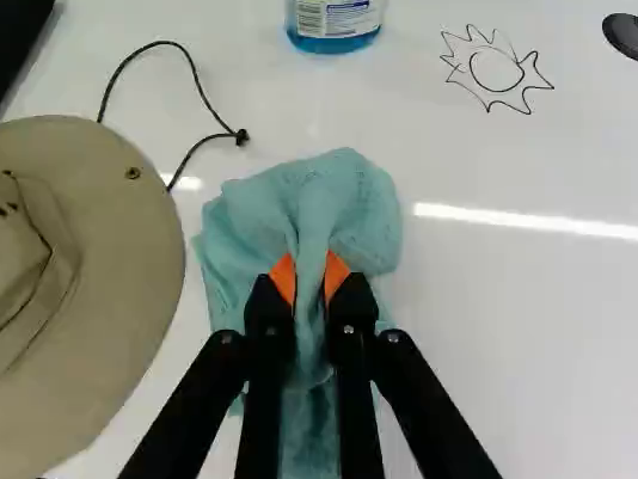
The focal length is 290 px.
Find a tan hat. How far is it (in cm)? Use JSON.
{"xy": [50, 252], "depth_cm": 21.3}
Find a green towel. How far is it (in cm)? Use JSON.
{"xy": [332, 200], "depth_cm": 16.2}
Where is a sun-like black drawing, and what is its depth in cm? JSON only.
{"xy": [489, 68], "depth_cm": 32.8}
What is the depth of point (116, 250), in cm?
24.5
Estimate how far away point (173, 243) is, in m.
0.25
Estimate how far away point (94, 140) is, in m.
0.29
